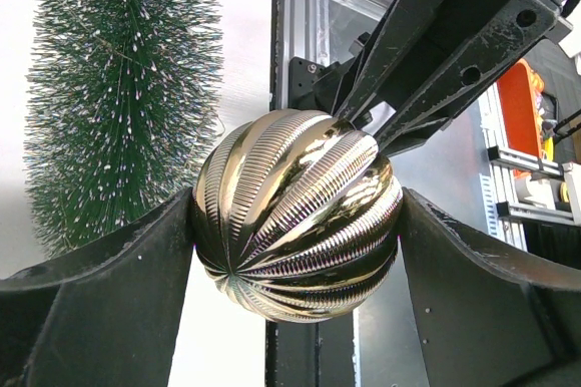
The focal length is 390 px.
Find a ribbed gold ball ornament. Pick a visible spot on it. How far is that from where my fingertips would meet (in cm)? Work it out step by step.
Where the fingertips would meet: pixel (299, 196), depth ≈ 14.9 cm
Ribbed gold ball ornament: pixel (297, 194), depth ≈ 11.6 cm
Forward = object depth − fingertip depth = 11.6 − 14.9 = -3.3 cm
Right of the fingertips ≈ 0.0 cm
Down from the fingertips ≈ -0.4 cm
Distance = √(forward² + right² + down²) = √((-3.3)² + 0.0² + (-0.4)²) = 3.3 cm
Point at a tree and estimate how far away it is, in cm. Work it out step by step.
Location: (123, 76)
Opposite edges: (29, 80), (219, 78)
Span in the image = √((219 − 29)² + (80 − 78)²) = 190 px
Real span ≈ 9.5 cm
Distance = focal length × real span ÷ span in the image = 390 × 9.5 ÷ 190 = 19.5 cm
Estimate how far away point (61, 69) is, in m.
0.19
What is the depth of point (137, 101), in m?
0.20
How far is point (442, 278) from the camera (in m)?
0.10
